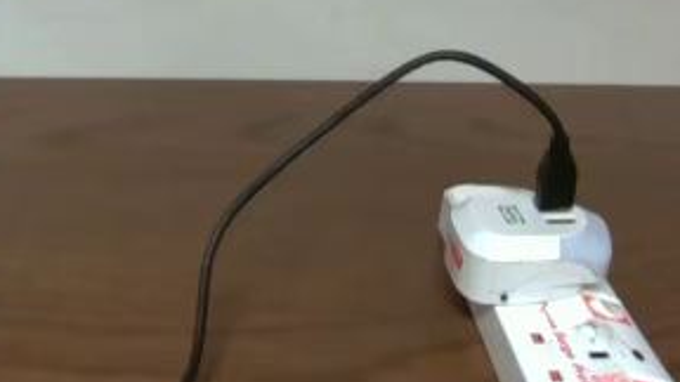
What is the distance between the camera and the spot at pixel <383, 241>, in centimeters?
43 cm

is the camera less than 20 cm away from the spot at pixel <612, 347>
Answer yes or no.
no

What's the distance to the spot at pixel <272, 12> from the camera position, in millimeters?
590 mm

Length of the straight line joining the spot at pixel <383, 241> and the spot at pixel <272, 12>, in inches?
10 in

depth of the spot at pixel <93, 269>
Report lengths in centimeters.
39 cm

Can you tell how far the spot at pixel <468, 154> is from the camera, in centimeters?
53 cm

